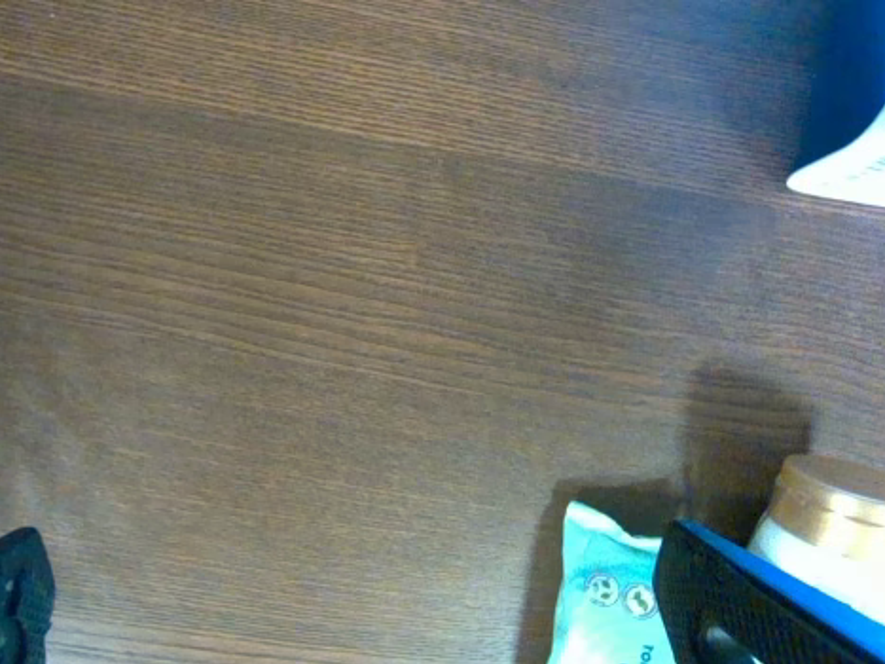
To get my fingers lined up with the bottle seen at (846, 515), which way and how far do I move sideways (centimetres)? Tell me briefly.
19.4cm to the right or so.
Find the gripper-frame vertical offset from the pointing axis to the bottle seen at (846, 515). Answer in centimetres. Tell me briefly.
It's 9.5cm down in the gripper's frame.
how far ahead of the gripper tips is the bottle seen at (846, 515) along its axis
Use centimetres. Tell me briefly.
Looks like 11.6cm.
